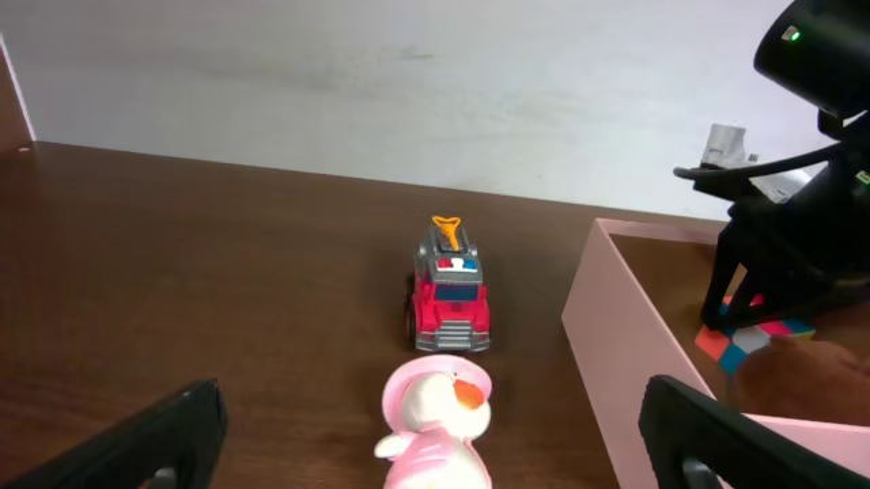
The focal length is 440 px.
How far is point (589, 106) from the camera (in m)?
0.57
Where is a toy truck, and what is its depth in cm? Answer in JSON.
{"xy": [449, 307], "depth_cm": 31.9}
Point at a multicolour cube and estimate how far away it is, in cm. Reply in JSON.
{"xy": [729, 344], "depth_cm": 33.3}
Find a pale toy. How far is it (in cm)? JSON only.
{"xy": [439, 386], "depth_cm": 25.2}
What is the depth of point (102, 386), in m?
0.28
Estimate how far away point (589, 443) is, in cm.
28.9
